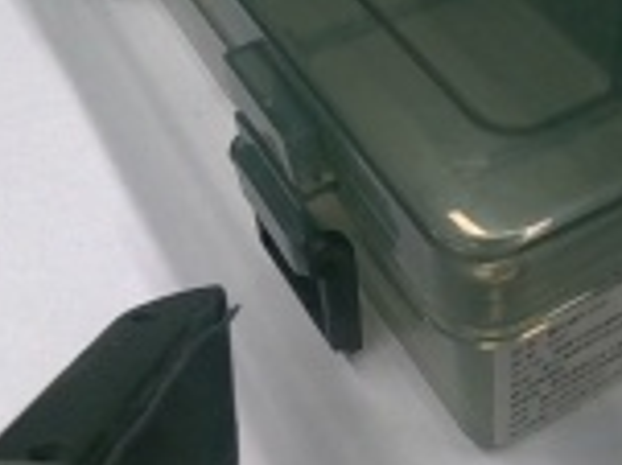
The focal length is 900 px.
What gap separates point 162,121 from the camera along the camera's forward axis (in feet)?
0.593

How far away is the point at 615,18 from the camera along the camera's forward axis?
0.562 feet

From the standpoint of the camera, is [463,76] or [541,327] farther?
[463,76]

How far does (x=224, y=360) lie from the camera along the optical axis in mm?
90

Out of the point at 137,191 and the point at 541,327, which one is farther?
the point at 137,191

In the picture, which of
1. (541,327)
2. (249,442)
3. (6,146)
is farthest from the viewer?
(6,146)

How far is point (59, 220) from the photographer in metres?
0.167

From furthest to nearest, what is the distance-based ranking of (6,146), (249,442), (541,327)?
(6,146) > (249,442) > (541,327)

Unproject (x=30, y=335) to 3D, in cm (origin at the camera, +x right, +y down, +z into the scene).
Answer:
(-4.4, 1.7, 15.1)

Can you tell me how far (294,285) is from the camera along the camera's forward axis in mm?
139

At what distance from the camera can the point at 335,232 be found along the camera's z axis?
120 mm

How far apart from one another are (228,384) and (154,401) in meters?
0.019

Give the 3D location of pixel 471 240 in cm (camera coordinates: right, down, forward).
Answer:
(1.6, 0.1, 8.9)

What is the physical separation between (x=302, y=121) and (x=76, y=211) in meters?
0.070

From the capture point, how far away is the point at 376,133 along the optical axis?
0.100m

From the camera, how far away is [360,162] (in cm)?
10.1

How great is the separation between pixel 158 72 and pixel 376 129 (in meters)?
0.100

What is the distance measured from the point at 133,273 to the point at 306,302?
0.036 metres

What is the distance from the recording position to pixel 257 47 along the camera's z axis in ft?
0.391

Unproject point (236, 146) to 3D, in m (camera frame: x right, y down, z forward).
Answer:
(-0.010, -0.012, 0.132)

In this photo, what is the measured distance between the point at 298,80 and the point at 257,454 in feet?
0.178

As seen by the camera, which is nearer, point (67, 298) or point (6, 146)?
point (67, 298)

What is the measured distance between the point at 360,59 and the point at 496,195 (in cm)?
2.7
